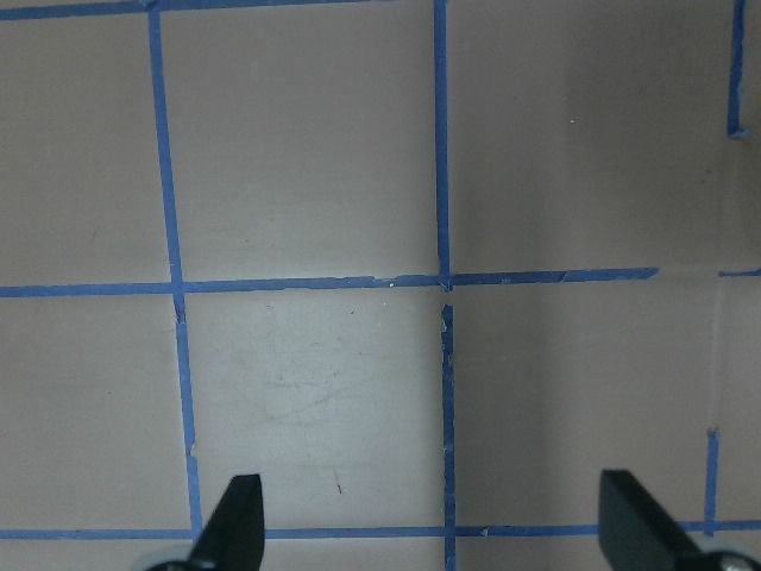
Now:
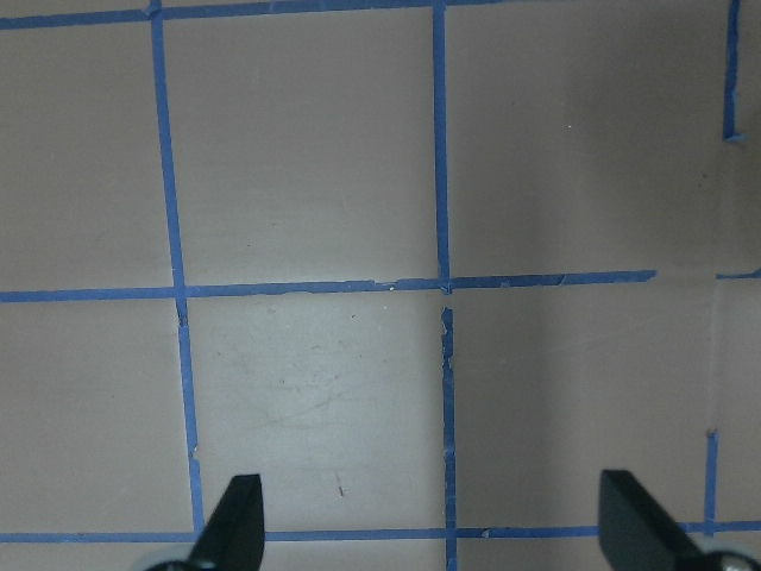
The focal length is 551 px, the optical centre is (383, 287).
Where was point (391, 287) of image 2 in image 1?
[391, 283]
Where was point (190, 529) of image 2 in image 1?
[188, 526]
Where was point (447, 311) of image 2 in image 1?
[447, 307]
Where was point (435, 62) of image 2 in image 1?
[436, 56]
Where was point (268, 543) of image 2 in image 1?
[267, 541]
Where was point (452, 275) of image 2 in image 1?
[452, 272]
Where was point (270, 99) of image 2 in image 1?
[269, 92]
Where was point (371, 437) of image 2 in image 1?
[370, 434]
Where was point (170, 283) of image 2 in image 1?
[168, 279]
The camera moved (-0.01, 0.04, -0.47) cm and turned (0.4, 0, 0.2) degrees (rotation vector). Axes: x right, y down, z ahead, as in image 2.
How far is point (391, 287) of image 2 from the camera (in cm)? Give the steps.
In image 1: (391, 283)
Lens distortion: small
With the camera's turn undone = (391, 283) rotated by (-0.4, 0, -0.2) degrees = (391, 287)
Disparity in x = 391 − 391 = 0 px, too small to triangulate
Estimated depth ≈ 49.0 cm
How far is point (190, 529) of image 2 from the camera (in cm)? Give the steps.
In image 1: (188, 526)
Lens distortion: small
With the camera's turn undone = (188, 526) rotated by (-0.4, 0, -0.2) degrees = (188, 531)
Disparity in x = 188 − 190 = -2 px, too small to triangulate
Estimated depth ≈ 52.7 cm
